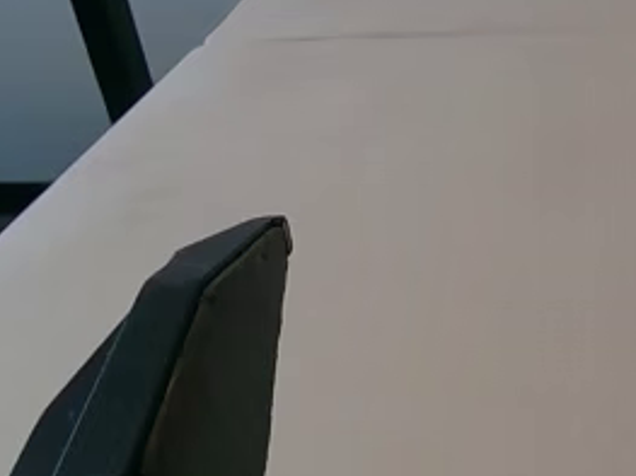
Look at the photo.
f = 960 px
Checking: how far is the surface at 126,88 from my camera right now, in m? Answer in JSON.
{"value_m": 1.317}
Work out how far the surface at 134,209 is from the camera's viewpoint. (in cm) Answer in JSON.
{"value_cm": 43.8}
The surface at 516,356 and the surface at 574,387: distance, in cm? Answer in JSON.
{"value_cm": 2.4}
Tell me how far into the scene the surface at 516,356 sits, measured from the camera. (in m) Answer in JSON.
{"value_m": 0.297}
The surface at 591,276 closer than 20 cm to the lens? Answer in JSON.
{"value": false}
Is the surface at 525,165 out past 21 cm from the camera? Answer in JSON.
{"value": true}
